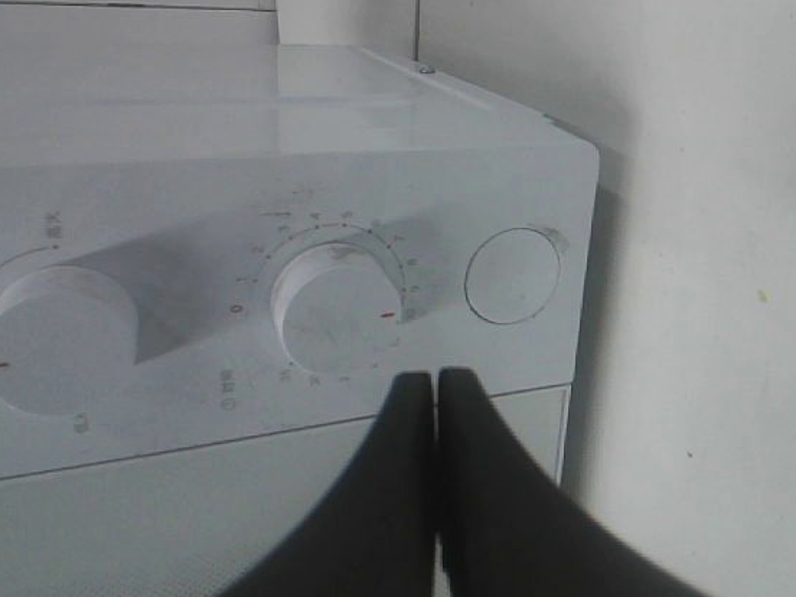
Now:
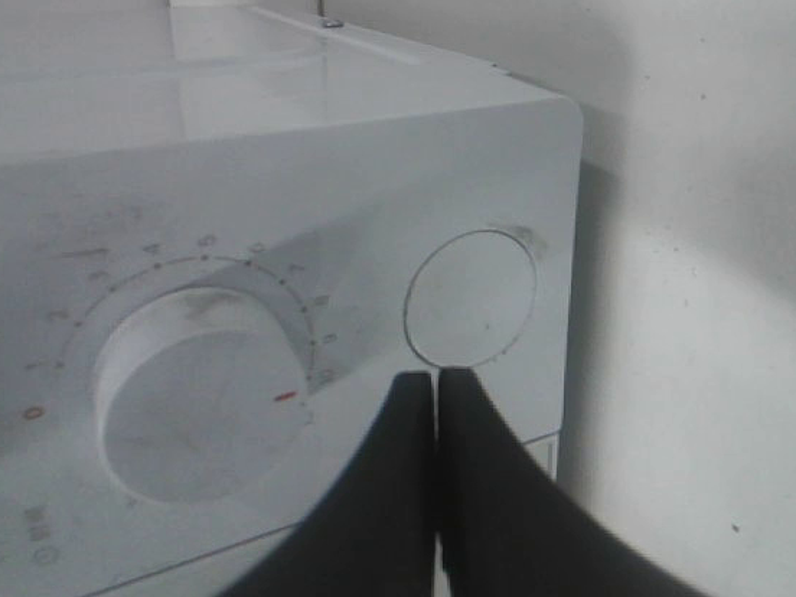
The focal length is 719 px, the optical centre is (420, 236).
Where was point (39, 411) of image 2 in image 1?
[239, 308]
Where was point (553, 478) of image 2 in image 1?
[563, 420]
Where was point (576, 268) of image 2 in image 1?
[593, 266]
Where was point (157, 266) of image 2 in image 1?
[317, 226]
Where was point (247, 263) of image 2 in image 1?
[369, 231]
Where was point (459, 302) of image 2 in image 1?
[504, 275]
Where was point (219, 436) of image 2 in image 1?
[345, 335]
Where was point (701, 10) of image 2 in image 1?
[683, 92]
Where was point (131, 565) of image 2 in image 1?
[274, 423]
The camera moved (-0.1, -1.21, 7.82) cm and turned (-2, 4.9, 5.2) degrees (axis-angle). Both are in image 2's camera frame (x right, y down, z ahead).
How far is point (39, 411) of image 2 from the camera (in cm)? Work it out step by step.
Match in image 1: (239, 308)
Lens distortion: small
Corrected for the turn = (239, 308) rotated by (2, -4.9, -5.2) degrees = (179, 304)
Parallax in x = 179 - 39 = 140 px
Pixels from centre = 179 - 420 = -241 px
Depth = (focal length * move right - pixels from centre * move ahead) / parallax = (719 * (-0.1) - (-241) * 7.82) / 140 = (-71.9 - (-1884.62)) / 140 = 1812.72 / 140 = 12.9 cm
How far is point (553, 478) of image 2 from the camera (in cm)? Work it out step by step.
Match in image 1: (563, 420)
Lens distortion: small
Corrected for the turn = (563, 420) rotated by (2, -4.9, -5.2) degrees = (514, 381)
Parallax in y = 381 - 478 = -97 px
Pixels from centre = 381 - 236 = 145 px
Depth = (focal length * move down - pixels from centre * move ahead) / parallax = (719 * (-1.21) - 145 * 7.82) / (-97) = (-869.99 - 1133.9) / (-97) = -2003.89 / (-97) = 20.7 cm
